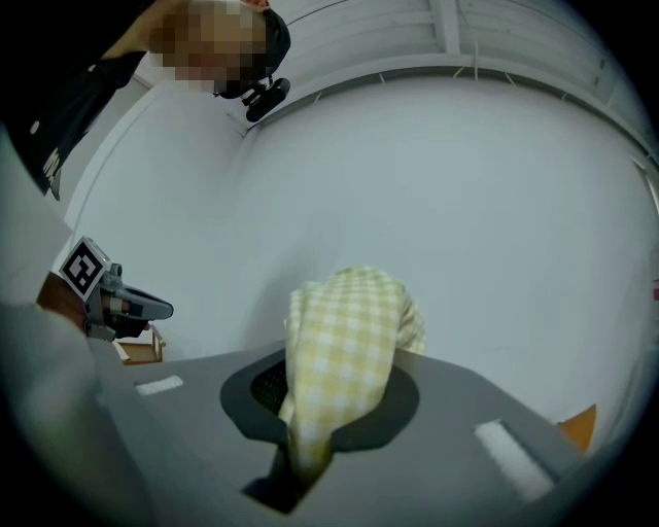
**Could you check if the spot at pixel [261, 273] is closer to the camera than 200 cm?
(a) No (b) Yes**
(b) Yes

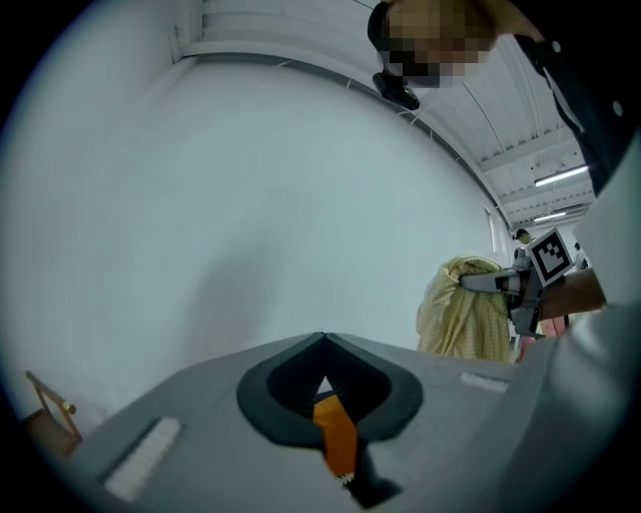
**Could you check if the spot at pixel [314, 241] is closer to the camera than 34 cm?
(a) Yes (b) No**
(b) No

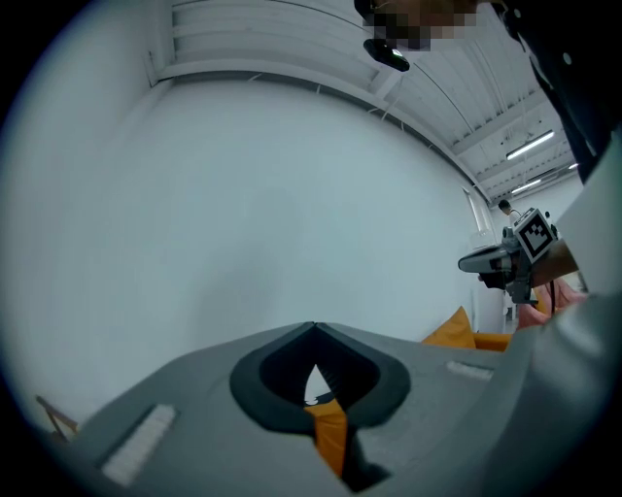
**Could you check if the spot at pixel [248, 156] is closer to the camera than 36 cm?
(a) Yes (b) No**
(b) No

